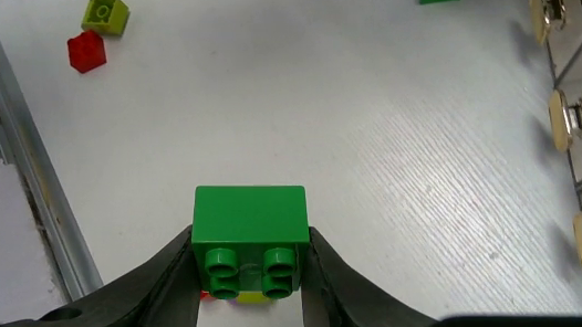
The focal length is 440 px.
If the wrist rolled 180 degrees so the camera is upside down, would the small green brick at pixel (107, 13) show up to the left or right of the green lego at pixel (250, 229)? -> right
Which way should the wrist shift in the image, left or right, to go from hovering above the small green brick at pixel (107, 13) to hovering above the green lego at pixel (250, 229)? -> right
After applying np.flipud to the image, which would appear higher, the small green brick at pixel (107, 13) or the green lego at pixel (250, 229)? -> the green lego
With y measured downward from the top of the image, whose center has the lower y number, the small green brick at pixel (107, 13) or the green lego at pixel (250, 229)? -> the small green brick
